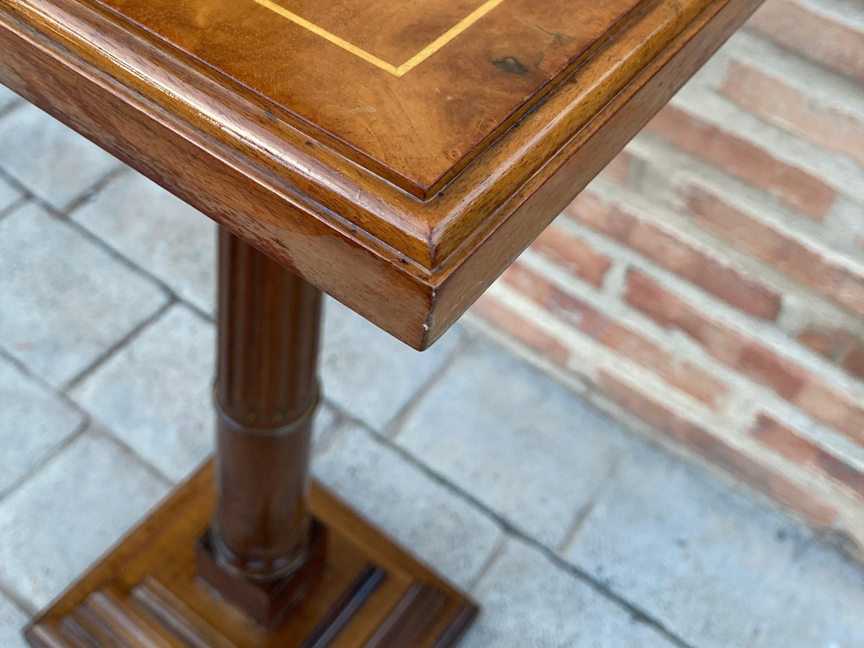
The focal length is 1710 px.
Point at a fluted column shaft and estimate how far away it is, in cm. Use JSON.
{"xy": [264, 411], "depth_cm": 135.6}
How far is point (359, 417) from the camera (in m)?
1.733
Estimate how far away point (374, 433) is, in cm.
171.8
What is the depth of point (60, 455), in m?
1.664
